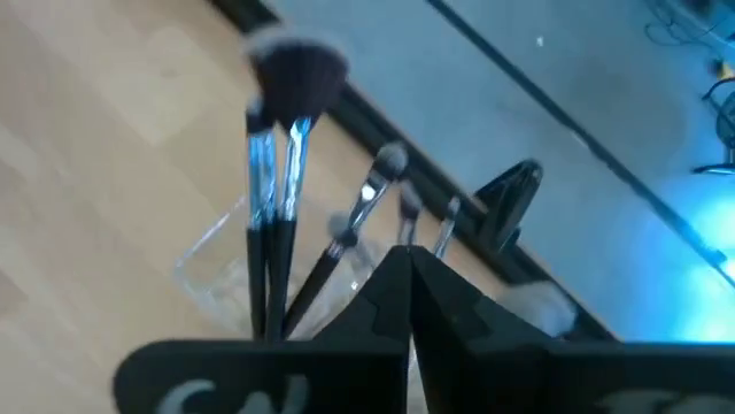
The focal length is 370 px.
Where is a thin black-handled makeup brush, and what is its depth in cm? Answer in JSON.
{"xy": [453, 207], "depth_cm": 25.2}
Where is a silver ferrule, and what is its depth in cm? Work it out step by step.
Location: (296, 145)
Edges: (287, 220), (301, 118)
Size in the image = √((301 − 287)² + (220 − 118)²) = 103 px
Actual size ≈ 4.1 cm
Distance from the camera = focal length × actual size ÷ size in the image = 370 × 4.1 ÷ 103 = 14.7 cm
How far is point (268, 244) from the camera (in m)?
0.152
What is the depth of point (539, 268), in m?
0.259
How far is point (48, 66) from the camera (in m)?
0.218
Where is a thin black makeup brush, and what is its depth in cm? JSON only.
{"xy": [300, 67], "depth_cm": 12.1}
